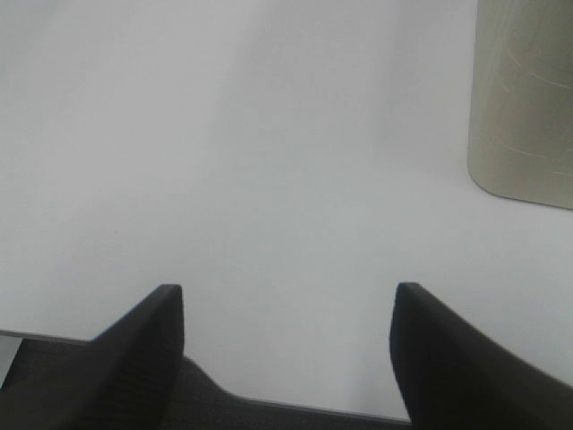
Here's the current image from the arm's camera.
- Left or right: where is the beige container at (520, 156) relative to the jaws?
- Right.
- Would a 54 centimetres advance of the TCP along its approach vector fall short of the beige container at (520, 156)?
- No.
